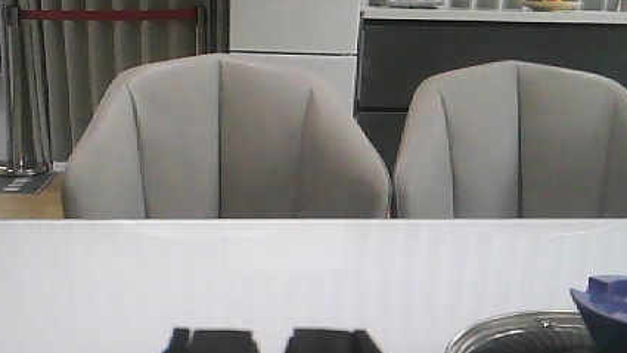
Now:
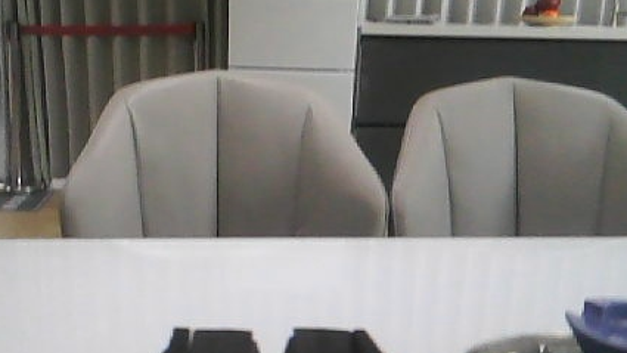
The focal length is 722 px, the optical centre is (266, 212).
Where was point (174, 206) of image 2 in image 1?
[176, 188]
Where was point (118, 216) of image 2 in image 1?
[120, 198]
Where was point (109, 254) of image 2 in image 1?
[112, 235]
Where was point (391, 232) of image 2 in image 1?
[394, 214]
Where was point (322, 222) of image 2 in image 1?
[324, 205]
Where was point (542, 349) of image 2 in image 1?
[545, 325]
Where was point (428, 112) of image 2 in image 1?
[431, 96]
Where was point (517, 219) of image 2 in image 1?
[519, 200]
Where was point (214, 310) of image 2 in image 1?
[217, 290]
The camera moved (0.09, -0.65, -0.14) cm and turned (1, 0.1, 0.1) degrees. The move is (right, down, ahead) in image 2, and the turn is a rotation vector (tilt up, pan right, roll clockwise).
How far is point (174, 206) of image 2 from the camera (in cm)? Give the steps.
In image 1: (176, 188)
Lens distortion: small
With the camera's turn undone = (176, 188) rotated by (-1, -0.1, -0.1) degrees = (175, 201)
Parallax in y = 201 - 206 = -5 px, too small to triangulate
Depth ≈ 116.5 cm
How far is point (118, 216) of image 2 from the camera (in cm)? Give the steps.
In image 1: (120, 198)
Lens distortion: small
With the camera's turn undone = (120, 198) rotated by (-1, -0.1, -0.1) degrees = (119, 211)
Parallax in y = 211 - 216 = -5 px, too small to triangulate
Depth ≈ 109.8 cm
